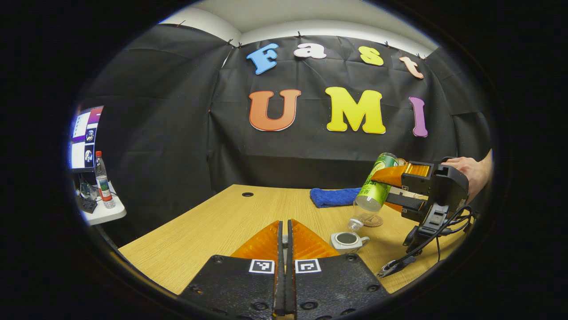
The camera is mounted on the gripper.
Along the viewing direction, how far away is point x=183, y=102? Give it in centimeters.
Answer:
Approximately 57.7 centimeters.
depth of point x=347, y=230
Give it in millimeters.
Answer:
It's roughly 320 millimeters from the lens.
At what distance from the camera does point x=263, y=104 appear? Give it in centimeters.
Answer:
Roughly 75.3 centimeters from the viewpoint.
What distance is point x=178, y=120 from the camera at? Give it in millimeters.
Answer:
572 millimeters or so.
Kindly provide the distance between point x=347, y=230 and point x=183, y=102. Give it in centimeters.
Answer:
Approximately 97.8 centimeters.
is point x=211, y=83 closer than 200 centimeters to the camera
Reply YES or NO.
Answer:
YES
